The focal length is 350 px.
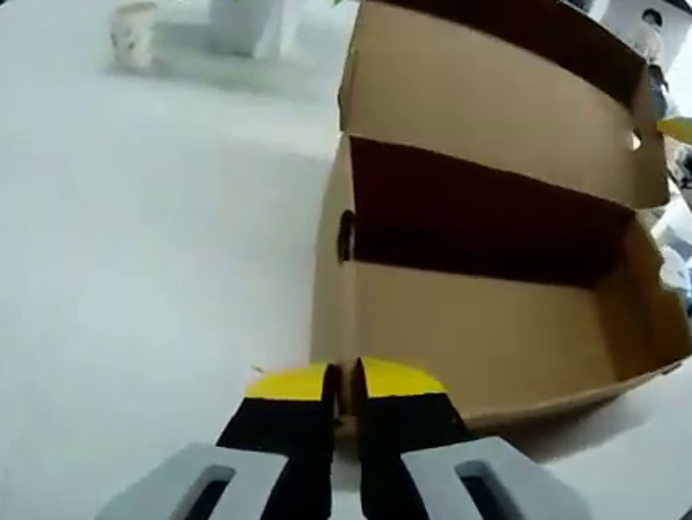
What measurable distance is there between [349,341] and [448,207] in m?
0.151

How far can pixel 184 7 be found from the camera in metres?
0.523

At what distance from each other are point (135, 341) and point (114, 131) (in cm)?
22.6

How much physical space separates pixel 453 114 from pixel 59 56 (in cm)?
59.7

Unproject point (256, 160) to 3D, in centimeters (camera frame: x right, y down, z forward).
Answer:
(-8.1, -8.8, 29.5)

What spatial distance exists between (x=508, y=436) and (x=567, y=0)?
4073 millimetres

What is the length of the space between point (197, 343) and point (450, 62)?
0.257 m

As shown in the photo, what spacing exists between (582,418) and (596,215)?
17.0cm

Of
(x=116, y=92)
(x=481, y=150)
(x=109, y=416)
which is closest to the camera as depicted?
(x=109, y=416)

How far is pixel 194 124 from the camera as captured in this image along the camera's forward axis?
0.305 meters

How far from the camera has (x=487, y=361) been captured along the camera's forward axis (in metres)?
0.226

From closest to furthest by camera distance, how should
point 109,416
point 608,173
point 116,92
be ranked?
point 109,416, point 608,173, point 116,92

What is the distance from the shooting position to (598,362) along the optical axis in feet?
0.794

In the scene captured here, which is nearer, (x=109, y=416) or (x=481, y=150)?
(x=109, y=416)

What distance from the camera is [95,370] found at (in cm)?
16.0

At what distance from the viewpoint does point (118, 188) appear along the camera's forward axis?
0.238 metres

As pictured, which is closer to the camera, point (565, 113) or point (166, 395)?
point (166, 395)

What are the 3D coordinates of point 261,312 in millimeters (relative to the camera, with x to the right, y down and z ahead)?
(-54, 34, 215)

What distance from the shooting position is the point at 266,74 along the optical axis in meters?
0.396

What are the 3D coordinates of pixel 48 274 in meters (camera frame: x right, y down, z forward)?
(-0.213, 0.020, 0.180)

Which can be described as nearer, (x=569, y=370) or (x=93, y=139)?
(x=569, y=370)

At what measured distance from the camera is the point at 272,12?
0.364 metres

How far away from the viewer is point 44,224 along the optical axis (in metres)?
0.198
